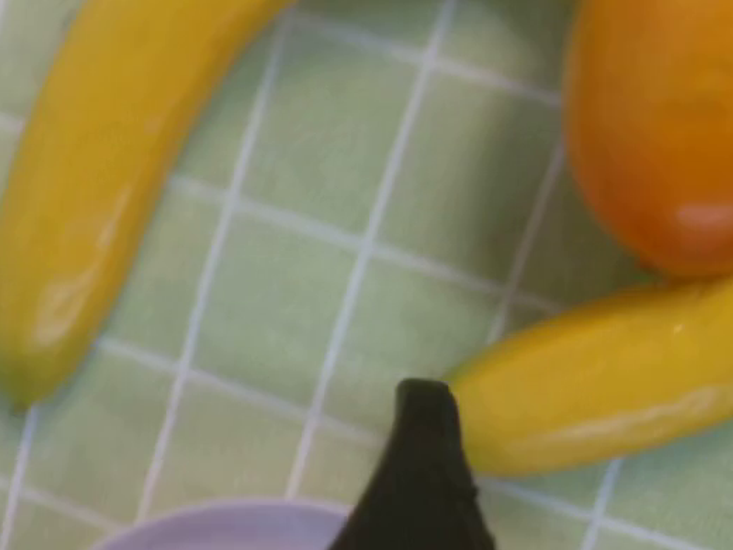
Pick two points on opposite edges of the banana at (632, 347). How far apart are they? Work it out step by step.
True span ≈ 3.4 cm
Edge pixels: (616, 295), (664, 442)
Apparent span = sqrt((664 - 616)^2 + (442 - 295)^2) = 155 px
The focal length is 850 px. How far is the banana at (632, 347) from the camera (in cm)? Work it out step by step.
Depth = focal length * true span / apparent span = 850 * 3.4 / 155 = 18.6 cm
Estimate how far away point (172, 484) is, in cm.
24.6
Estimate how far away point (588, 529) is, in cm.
22.6
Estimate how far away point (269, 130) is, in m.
0.231
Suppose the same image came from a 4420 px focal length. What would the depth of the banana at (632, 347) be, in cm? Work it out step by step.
Depth = focal length * true span / apparent span = 4420 * 3.4 / 155 = 97.0 cm
